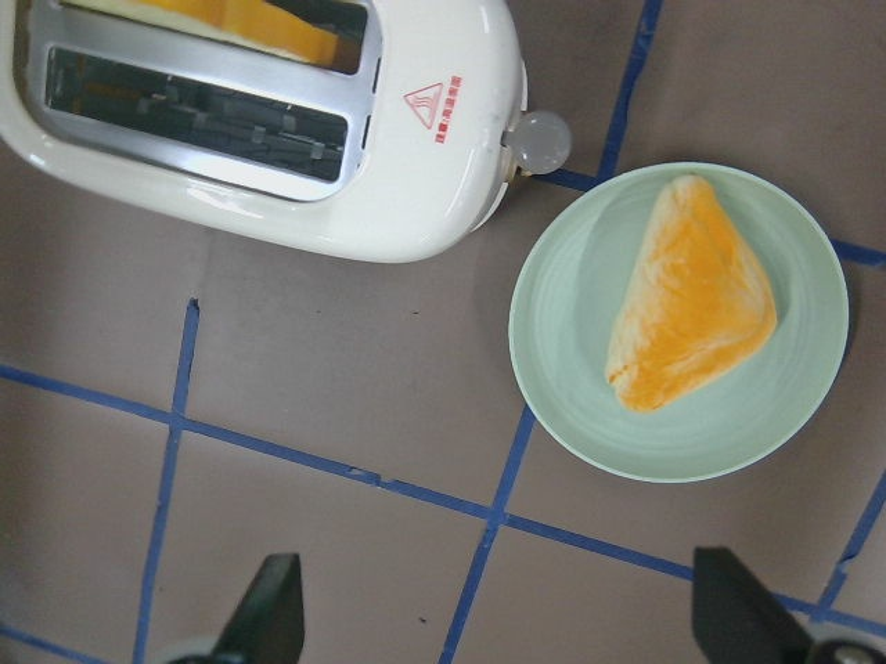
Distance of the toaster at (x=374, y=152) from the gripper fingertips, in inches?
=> 6.5 in
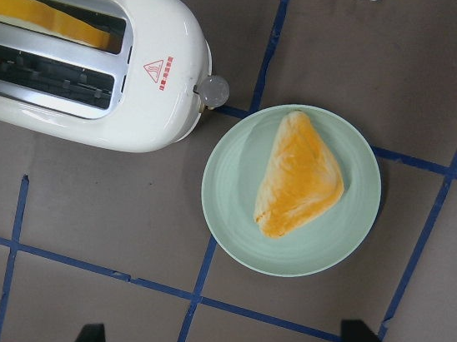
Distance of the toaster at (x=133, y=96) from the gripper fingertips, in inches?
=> 7.7 in
